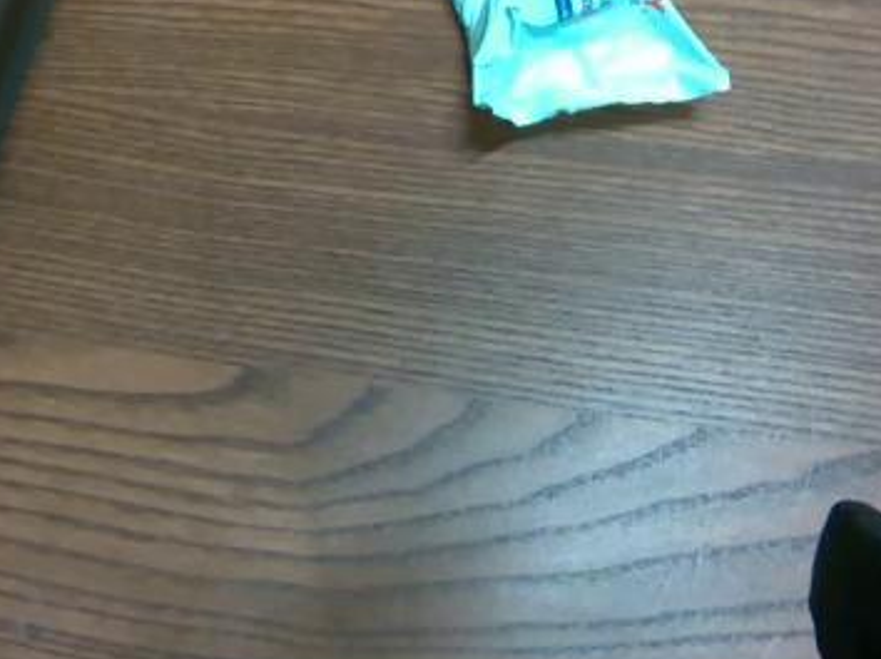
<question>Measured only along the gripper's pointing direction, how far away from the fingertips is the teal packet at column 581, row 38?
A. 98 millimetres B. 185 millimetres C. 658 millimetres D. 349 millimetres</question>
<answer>B</answer>
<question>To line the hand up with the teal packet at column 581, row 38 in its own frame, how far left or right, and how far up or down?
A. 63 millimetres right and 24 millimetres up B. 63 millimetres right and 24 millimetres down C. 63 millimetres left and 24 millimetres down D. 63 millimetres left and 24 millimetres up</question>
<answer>A</answer>
